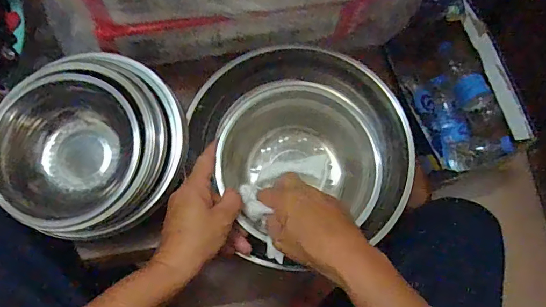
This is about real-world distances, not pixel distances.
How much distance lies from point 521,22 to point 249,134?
0.58 meters

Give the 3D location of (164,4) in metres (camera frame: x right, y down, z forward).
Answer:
(-0.115, -0.158, 0.446)

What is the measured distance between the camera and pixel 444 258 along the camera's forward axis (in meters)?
0.47

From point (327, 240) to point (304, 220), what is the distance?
25mm

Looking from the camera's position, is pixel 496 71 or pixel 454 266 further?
pixel 496 71

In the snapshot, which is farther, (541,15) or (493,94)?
(493,94)

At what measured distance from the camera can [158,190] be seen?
435mm

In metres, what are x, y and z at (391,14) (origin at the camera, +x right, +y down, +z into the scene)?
(0.242, -0.284, 0.867)

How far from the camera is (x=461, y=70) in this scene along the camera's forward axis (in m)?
0.84

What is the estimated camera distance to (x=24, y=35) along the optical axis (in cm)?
64.3

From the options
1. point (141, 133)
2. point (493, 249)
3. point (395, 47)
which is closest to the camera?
point (141, 133)

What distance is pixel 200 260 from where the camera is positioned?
1.219 feet

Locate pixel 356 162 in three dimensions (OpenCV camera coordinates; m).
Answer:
(0.095, 0.010, 0.487)

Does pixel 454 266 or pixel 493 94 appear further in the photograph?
pixel 493 94

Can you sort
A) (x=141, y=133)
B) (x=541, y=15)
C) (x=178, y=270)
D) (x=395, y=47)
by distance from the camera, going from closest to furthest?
(x=178, y=270)
(x=141, y=133)
(x=541, y=15)
(x=395, y=47)

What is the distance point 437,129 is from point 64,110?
0.70m

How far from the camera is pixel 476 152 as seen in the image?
0.82 m

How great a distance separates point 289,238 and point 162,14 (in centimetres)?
27.7

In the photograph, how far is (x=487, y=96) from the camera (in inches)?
31.94

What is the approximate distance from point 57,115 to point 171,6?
0.545 ft

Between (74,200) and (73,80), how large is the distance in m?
0.13

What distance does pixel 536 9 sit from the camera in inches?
28.80

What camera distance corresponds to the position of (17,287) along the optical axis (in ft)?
1.34
